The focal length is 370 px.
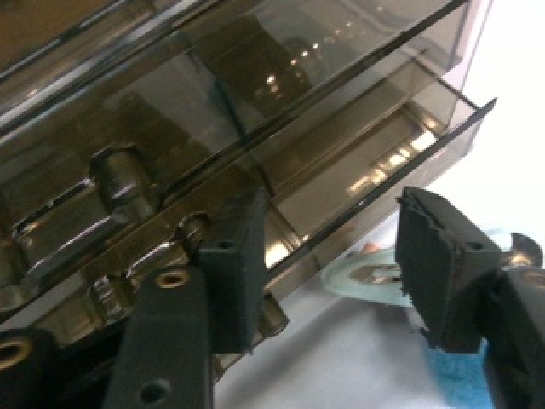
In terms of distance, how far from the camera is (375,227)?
141 mm

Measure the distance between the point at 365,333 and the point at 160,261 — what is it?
0.245 feet

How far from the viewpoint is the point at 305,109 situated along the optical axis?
0.090m

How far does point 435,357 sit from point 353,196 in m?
0.065

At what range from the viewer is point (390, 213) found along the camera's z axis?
0.466ft

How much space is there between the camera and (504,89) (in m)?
0.154

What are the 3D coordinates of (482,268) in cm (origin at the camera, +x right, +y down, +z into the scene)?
(4.0, 1.2, 6.8)

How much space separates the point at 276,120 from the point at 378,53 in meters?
0.032

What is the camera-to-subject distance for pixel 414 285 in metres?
0.085

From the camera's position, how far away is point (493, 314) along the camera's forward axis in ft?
0.220

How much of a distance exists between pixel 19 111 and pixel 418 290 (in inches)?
3.26

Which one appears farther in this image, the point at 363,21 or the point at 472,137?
the point at 472,137

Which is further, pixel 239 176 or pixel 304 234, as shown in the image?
pixel 304 234

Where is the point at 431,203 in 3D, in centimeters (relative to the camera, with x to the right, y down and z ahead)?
(3.8, 0.0, 8.6)

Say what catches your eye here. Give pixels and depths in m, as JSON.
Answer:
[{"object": "slightly pulled-out drawer", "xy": [380, 171], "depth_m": 0.148}]

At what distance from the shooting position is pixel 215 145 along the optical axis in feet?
0.266

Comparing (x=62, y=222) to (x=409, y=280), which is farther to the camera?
(x=409, y=280)

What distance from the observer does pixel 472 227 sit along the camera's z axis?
0.074 metres
